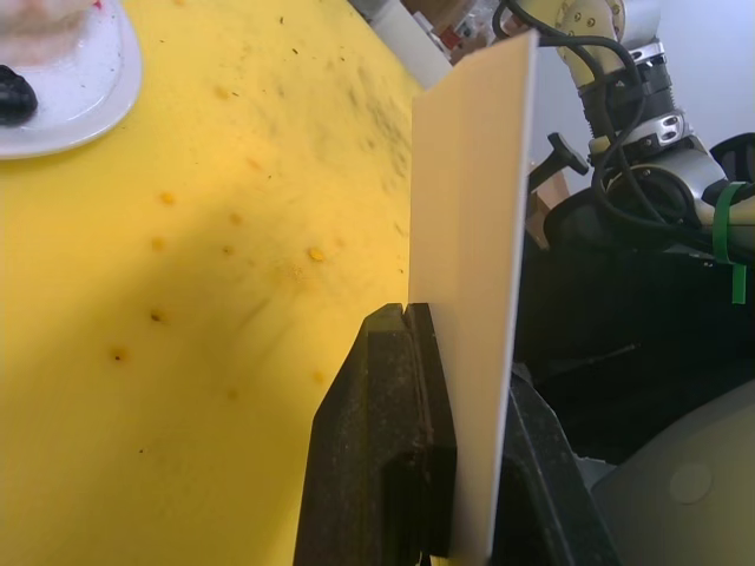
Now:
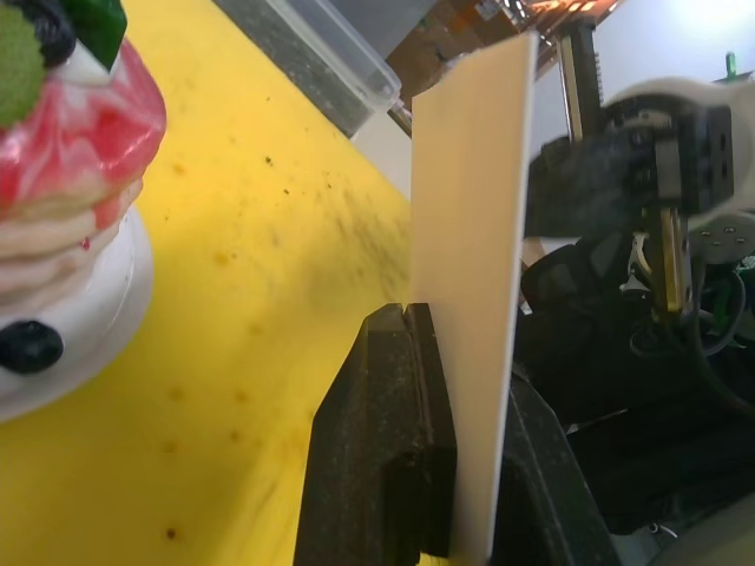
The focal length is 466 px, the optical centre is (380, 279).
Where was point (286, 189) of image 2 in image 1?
[294, 49]
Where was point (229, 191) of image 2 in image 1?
[232, 34]
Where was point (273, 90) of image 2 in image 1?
out of view
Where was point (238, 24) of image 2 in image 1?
out of view
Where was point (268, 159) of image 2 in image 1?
[278, 18]
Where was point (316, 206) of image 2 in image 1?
[327, 73]
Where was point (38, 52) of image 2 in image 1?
out of view
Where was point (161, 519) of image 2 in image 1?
[144, 301]
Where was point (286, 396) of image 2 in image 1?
[284, 230]
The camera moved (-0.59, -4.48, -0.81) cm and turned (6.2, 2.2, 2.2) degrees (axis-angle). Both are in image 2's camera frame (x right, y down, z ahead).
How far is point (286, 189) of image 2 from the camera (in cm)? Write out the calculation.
In image 1: (294, 49)
Lens distortion: small
With the camera's turn undone = (294, 49) rotated by (-6.2, -2.2, -2.2) degrees = (272, 111)
Shift in y = 111 - 189 = -78 px
Pixels from centre = 111 - 279 = -168 px
Depth = (focal length * move down - pixels from centre * move ahead) / shift = (466 * (-4.48) - (-168) * (-0.81)) / (-78) = (-2087.68 - 136.08) / (-78) = -2223.76 / (-78) = 28.5 cm
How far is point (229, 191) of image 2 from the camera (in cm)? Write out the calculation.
In image 1: (232, 34)
Lens distortion: small
With the camera's turn undone = (232, 34) rotated by (-6.2, -2.2, -2.2) degrees = (212, 98)
Shift in y = 98 - 191 = -93 px
Pixels from centre = 98 - 279 = -181 px
Depth = (focal length * move down - pixels from centre * move ahead) / shift = (466 * (-4.48) - (-181) * (-0.81)) / (-93) = (-2087.68 - 146.61) / (-93) = -2234.29 / (-93) = 24.0 cm
